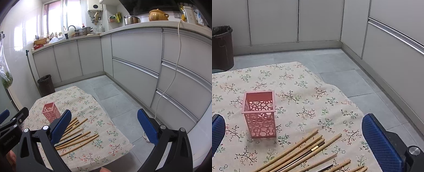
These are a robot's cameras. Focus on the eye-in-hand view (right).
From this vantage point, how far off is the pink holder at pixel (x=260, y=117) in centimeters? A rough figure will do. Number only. 36
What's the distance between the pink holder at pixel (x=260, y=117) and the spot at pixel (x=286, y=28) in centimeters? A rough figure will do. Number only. 110
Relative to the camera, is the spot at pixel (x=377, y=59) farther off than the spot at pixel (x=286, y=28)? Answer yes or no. no
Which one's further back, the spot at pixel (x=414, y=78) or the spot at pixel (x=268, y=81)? spot at pixel (x=414, y=78)
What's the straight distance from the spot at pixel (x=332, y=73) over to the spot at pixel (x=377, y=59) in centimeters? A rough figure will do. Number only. 34
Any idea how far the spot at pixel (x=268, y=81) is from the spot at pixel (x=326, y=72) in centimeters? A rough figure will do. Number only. 67
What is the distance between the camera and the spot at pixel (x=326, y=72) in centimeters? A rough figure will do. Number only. 122
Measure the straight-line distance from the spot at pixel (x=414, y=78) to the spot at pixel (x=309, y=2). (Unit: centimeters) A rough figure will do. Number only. 97
